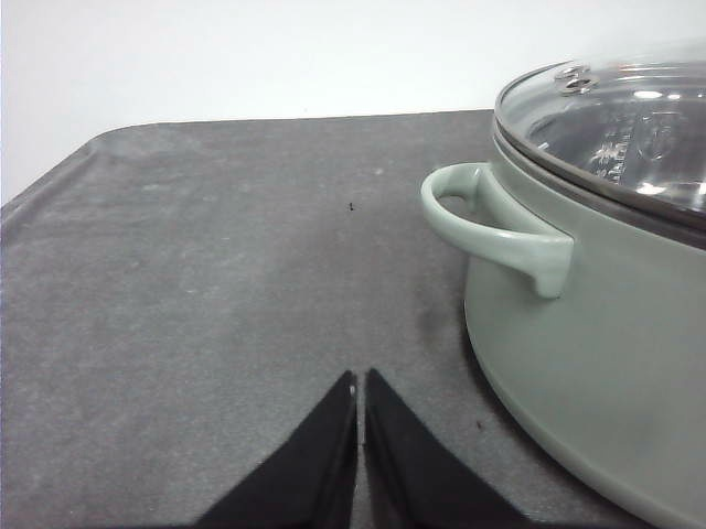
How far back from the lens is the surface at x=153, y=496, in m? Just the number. 0.233
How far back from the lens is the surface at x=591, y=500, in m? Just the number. 0.221
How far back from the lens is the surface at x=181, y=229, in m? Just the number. 0.452
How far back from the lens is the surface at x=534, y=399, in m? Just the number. 0.217
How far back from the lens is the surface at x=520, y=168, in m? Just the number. 0.192
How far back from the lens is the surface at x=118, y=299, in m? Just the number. 0.364
